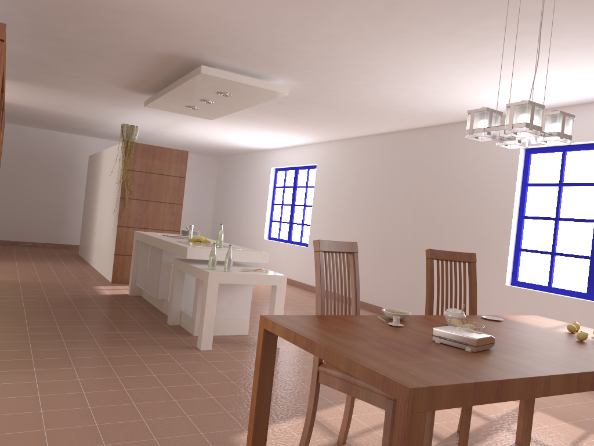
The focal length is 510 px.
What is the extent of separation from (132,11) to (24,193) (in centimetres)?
848

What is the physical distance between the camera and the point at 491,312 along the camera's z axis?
5.44 meters

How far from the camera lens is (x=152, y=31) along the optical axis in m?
4.03

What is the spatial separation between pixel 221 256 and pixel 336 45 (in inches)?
83.3

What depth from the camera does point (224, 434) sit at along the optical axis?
2.66m

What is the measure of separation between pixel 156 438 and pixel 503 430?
6.78 ft

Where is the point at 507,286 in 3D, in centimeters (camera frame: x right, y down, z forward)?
(217, 65, 530)

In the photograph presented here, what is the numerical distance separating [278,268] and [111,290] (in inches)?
143

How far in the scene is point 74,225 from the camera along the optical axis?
37.1ft

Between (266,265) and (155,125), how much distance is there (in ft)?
10.9

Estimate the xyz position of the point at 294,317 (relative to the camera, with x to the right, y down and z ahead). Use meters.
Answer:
(-0.01, 0.39, 2.14)

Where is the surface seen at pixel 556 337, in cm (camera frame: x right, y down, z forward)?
(117, 52, 233)

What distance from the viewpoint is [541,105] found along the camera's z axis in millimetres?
2036

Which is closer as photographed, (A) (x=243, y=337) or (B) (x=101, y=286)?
(A) (x=243, y=337)

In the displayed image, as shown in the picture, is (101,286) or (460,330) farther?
(101,286)

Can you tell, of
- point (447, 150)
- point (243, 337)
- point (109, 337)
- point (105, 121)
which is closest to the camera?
point (109, 337)

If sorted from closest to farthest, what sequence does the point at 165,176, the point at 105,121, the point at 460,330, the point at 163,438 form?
the point at 460,330
the point at 163,438
the point at 165,176
the point at 105,121

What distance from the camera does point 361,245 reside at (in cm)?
749

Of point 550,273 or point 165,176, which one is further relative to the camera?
point 165,176

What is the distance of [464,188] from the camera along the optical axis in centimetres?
590

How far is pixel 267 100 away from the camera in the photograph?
17.7 feet

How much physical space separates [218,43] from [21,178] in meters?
8.35

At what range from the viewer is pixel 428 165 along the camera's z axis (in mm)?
6437
